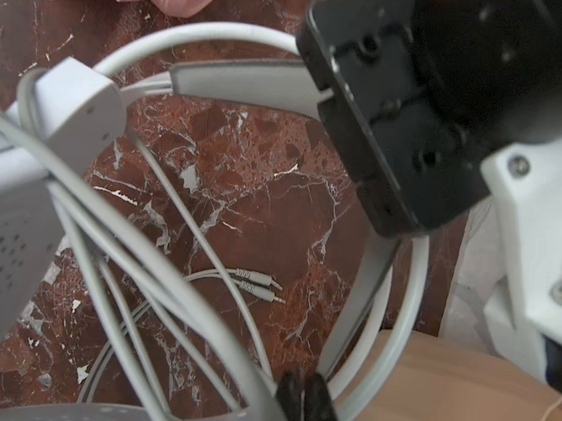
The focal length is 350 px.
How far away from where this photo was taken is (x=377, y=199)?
3.89 inches

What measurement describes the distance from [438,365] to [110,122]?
1.035 ft

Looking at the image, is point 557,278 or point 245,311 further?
point 245,311

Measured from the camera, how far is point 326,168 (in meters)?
0.36

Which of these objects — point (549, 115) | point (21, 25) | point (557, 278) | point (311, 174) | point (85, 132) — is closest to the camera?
point (549, 115)

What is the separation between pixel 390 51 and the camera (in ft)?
0.30

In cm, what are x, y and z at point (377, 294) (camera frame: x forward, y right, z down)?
(14.7, 4.0, 3.2)

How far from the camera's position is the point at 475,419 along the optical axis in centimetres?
26.3

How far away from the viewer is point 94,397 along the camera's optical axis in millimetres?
286

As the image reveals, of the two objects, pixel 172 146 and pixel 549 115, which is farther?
pixel 172 146

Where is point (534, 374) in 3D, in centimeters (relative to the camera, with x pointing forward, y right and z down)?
(12.4, 8.9, 5.3)

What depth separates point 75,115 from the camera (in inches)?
5.60

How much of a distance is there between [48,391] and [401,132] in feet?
0.99

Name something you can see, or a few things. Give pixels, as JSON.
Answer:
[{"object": "white cable", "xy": [188, 294]}]

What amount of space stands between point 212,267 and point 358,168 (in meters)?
0.24

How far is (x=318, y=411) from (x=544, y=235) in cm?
7.6

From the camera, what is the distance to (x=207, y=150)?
0.994ft

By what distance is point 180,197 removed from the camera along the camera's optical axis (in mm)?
297
